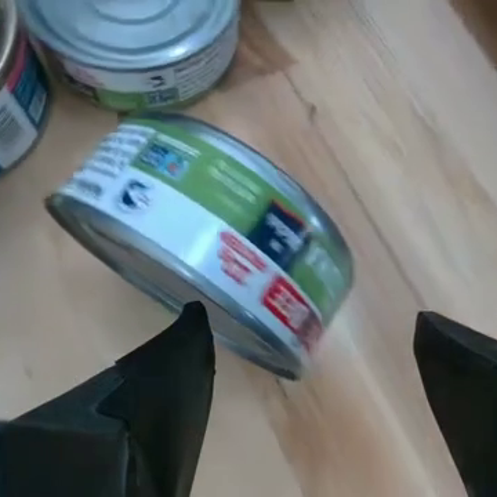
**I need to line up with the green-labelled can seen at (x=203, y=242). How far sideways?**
Left: 2.6 centimeters

